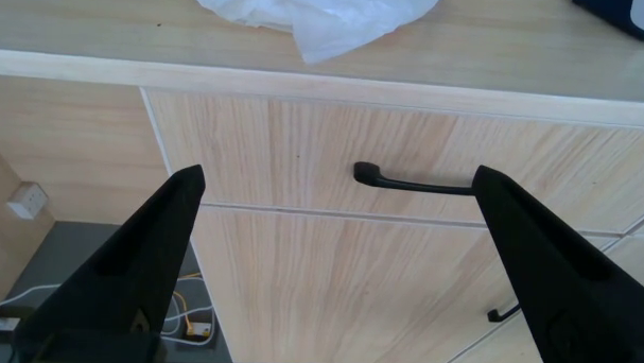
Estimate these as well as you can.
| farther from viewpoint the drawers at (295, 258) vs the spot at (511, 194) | drawers at (295, 258) |
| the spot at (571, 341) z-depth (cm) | 7.9 |
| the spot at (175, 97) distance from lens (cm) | 25.7 |
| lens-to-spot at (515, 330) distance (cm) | 55.1 |
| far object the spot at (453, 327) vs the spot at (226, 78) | spot at (453, 327) |
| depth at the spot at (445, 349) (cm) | 62.3 |
